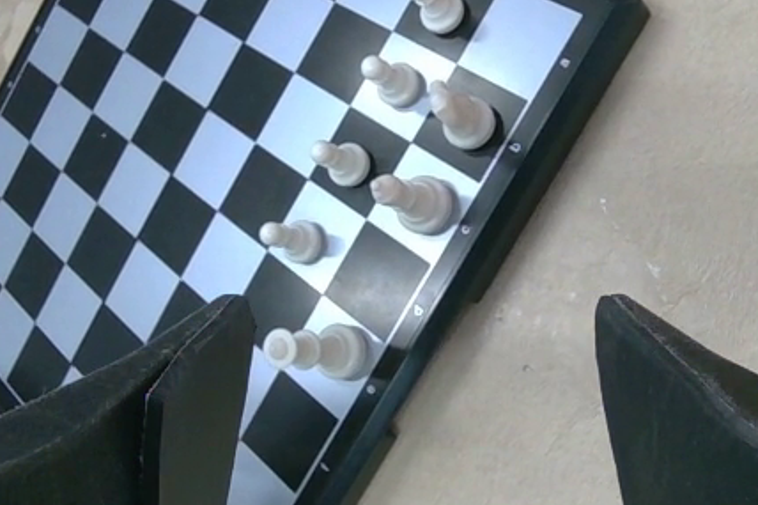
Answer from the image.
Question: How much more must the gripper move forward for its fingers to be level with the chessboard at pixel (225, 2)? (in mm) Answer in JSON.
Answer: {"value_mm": 198}

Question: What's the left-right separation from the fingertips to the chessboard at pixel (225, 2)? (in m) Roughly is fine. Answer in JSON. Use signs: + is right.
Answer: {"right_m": -0.09}

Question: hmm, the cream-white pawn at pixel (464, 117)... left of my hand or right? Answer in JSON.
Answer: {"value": "right"}

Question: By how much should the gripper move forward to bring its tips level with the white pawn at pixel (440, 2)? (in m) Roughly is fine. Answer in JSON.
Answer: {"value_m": 0.15}

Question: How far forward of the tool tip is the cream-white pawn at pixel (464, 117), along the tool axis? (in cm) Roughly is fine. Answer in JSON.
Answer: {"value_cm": 10}

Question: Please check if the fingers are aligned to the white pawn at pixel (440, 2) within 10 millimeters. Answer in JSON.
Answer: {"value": false}

